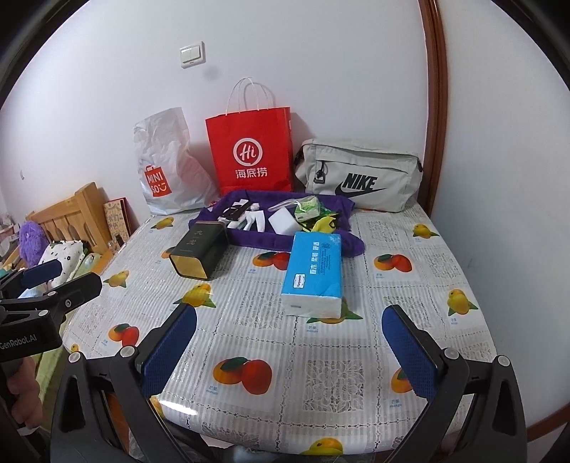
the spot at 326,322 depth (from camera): 0.320 meters
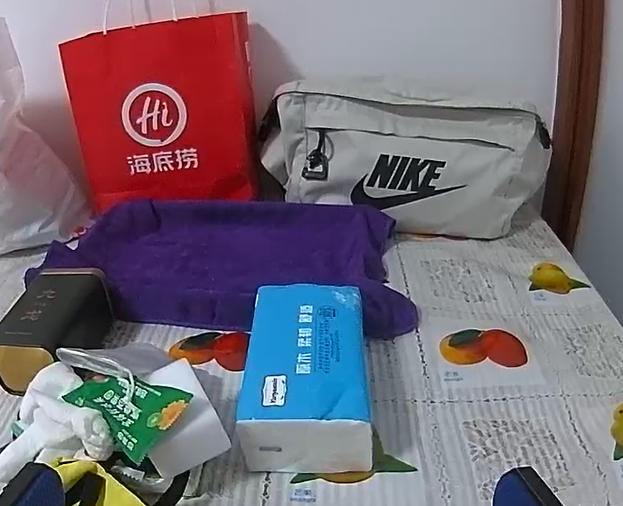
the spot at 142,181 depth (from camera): 0.652 meters
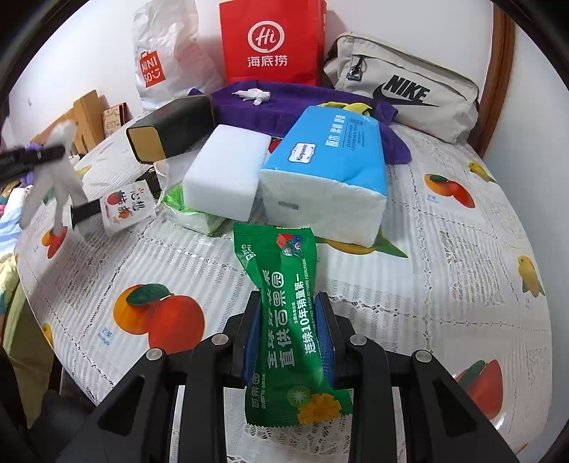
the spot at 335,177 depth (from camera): 0.133 meters
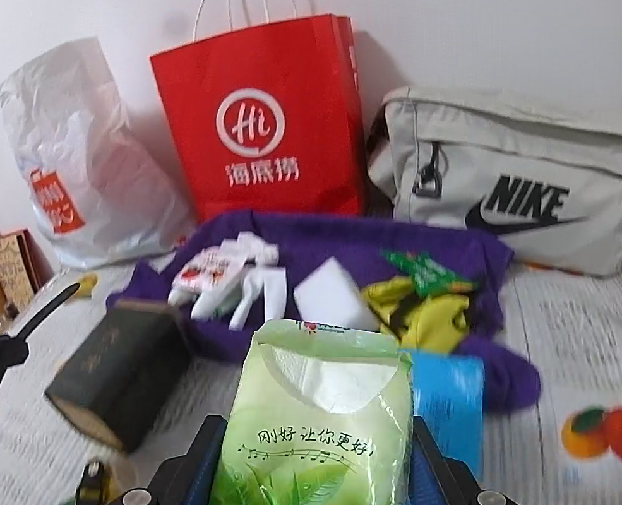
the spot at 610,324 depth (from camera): 0.300 meters
